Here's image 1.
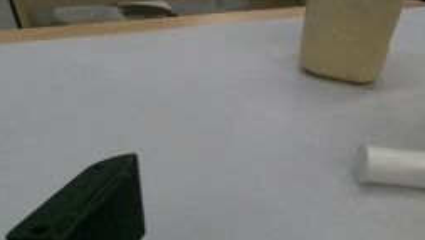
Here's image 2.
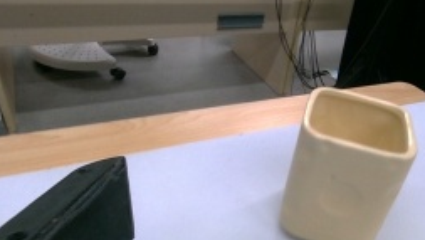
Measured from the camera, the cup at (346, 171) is 24.2 cm away.
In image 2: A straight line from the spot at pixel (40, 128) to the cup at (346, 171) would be 142.2 cm long.
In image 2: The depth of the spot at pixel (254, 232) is 30.5 cm.
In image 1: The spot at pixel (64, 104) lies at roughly 31.1 cm from the camera.
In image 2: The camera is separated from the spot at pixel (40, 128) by 146.2 cm.
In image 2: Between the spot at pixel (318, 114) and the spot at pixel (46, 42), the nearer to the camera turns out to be the spot at pixel (318, 114).
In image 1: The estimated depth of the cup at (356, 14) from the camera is 30.8 cm.
